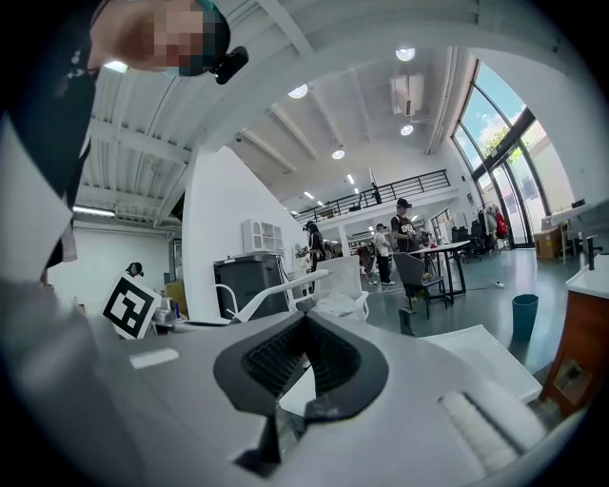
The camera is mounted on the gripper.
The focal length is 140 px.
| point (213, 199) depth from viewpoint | 133 cm |
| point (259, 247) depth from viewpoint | 264 cm |
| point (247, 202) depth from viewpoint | 288 cm |
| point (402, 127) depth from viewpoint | 381 cm |
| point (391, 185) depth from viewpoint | 518 cm |
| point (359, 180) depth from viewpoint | 601 cm |
